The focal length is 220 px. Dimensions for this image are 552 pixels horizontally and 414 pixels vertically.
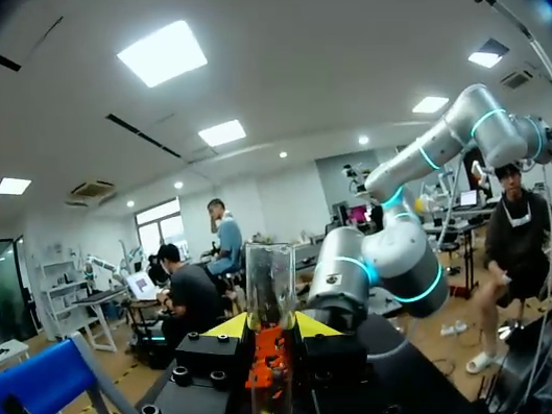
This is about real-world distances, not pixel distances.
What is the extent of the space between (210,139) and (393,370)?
3345mm

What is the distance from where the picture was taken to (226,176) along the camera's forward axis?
510.7 cm

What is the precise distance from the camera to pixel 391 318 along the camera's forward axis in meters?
1.710

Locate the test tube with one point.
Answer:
(269, 303)

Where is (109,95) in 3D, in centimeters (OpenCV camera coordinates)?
(-151.8, -110.4, 143.0)

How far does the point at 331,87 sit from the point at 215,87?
1436 mm

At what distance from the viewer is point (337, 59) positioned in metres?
1.955

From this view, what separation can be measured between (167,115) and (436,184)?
20.187ft

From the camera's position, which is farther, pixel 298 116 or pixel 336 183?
pixel 336 183

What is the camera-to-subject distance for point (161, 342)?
1.878m

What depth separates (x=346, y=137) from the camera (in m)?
4.286

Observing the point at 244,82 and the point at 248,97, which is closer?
the point at 244,82

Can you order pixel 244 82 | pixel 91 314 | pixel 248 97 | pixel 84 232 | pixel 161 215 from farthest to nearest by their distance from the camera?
pixel 161 215 → pixel 84 232 → pixel 91 314 → pixel 248 97 → pixel 244 82

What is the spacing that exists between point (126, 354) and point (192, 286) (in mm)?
1660

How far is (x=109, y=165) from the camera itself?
2.632m

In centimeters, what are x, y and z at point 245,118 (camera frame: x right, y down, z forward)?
(-41.0, -124.9, 291.1)

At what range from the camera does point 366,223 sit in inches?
166.27

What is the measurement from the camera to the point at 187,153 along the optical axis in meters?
3.438
